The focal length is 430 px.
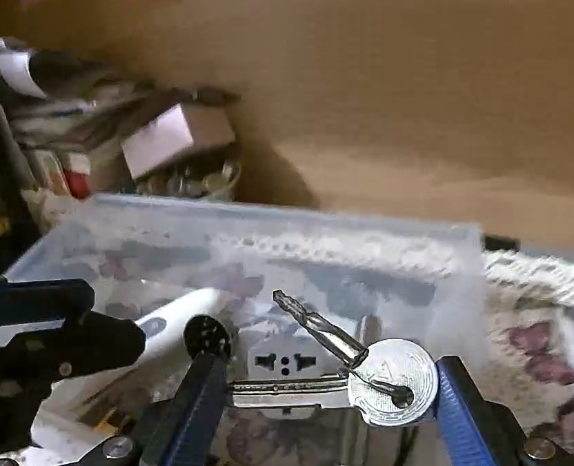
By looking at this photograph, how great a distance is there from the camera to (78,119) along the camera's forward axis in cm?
29.9

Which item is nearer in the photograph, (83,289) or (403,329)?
(83,289)

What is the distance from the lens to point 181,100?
1.094ft

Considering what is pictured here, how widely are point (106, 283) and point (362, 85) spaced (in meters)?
0.254

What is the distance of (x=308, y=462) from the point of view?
7.20 inches

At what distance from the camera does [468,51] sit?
0.275 meters

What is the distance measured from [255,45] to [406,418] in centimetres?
31.4

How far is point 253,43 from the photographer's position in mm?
332

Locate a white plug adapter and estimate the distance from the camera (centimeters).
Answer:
[281,359], 18.8 centimeters

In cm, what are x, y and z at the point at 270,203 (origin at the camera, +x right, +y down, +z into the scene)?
(-1.6, -2.9, 41.0)

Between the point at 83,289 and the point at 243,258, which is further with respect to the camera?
the point at 243,258

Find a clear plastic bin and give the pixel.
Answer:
(468,280)

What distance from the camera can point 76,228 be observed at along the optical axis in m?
0.269

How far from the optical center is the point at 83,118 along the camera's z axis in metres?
0.300

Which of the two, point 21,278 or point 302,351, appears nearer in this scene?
point 302,351

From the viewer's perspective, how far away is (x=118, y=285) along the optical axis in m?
0.310

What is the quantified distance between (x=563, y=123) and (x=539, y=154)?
34mm

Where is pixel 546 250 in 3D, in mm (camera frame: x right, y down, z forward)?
(199, 11, 284)

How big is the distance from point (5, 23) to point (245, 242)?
0.427m
